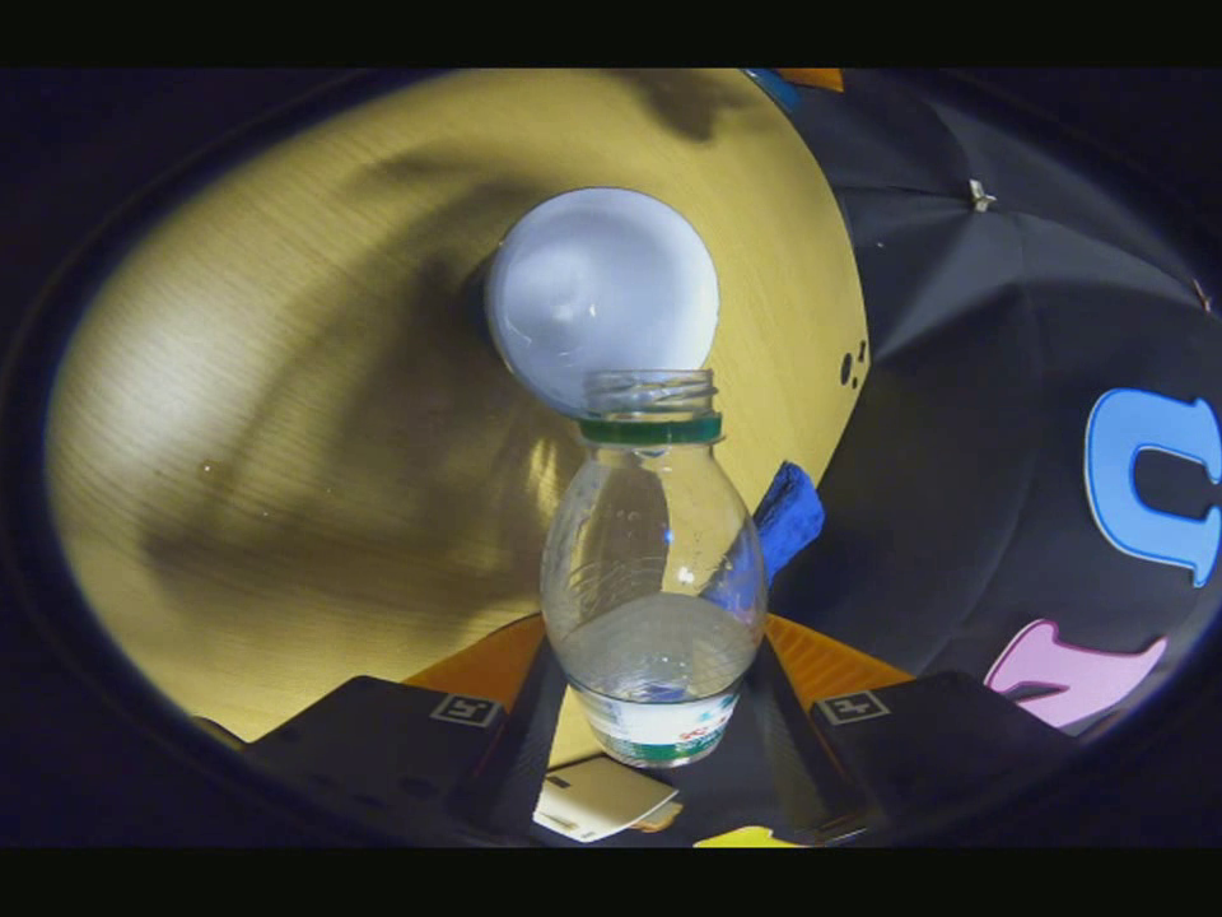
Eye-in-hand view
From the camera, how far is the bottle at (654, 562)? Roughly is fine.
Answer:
9 centimeters
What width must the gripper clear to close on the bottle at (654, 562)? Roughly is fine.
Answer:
6 centimeters
